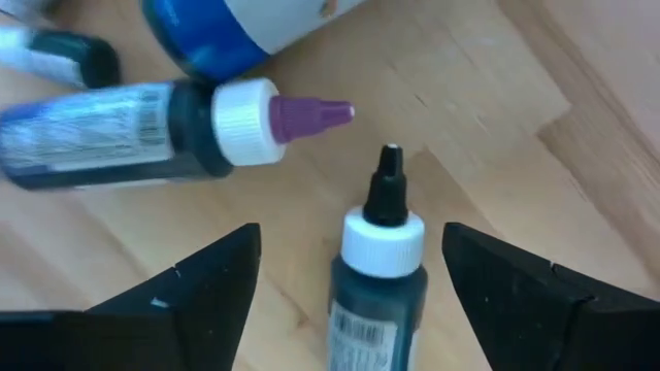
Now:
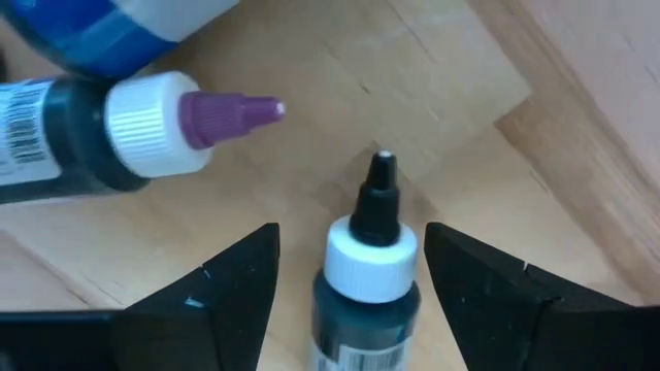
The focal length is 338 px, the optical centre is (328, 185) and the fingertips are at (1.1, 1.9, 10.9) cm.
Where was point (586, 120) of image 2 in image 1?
[623, 134]
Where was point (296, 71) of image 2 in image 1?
[363, 82]
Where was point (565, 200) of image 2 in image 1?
[604, 209]
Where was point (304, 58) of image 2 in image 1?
[370, 71]
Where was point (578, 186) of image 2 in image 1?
[615, 194]
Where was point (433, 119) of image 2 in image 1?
[480, 127]
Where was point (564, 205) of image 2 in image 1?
[602, 214]
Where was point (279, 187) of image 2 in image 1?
[338, 185]
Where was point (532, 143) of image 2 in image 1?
[571, 153]
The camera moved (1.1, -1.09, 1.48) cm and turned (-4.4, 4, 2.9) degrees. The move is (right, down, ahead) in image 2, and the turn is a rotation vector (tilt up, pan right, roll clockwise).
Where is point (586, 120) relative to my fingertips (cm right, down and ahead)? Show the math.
Match in image 1: (623, 134)
Lens distortion: small
Without the rotation = (623, 134) rotated by (4.4, -4, -2.9) degrees = (585, 97)
Disparity in y = 97 - 120 = -23 px
Pixels from centre = 97 - 185 = -88 px
Depth = (focal length * move down - pixels from centre * move ahead) / disparity = (338 * (-1.09) - (-88) * 1.48) / (-23) = (-368.42 - (-130.24)) / (-23) = -238.18 / (-23) = 10.4 cm
Right of the camera = (x - centre x) * depth / focal length = (586 - 328) * 10.4 / 338 = 7.9 cm
Down from the camera = (y - centre y) * depth / focal length = (120 - 185) * 10.4 / 338 = -2.0 cm
From the fingertips = (right, down, depth) - fingertips = (7.9, -2.0, 10.4) - (1.1, 1.9, 10.9) = (6.8, -3.9, -0.5) cm
Would the fingertips close on that exact spot? no
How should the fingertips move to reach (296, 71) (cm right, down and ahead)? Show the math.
Match in image 1: (363, 82)
Lens distortion: small
Without the rotation = (363, 82) rotated by (4.4, -4, -2.9) degrees = (334, 52)
Disparity in x = 334 - 296 = 38 px
Pixels from centre = 334 - 328 = 6 px
Depth = (focal length * move right - pixels from centre * move ahead) / disparity = (338 * 1.1 - 6 * 1.48) / 38 = (371.8 - 8.88) / 38 = 362.92 / 38 = 9.6 cm
Right of the camera = (x - centre x) * depth / focal length = (296 - 328) * 9.6 / 338 = -0.9 cm
Down from the camera = (y - centre y) * depth / focal length = (71 - 185) * 9.6 / 338 = -3.2 cm
From the fingertips = (right, down, depth) - fingertips = (-0.9, -3.2, 9.6) - (1.1, 1.9, 10.9) = (-2.0, -5.1, -1.3) cm
Would the fingertips close on that exact spot? no
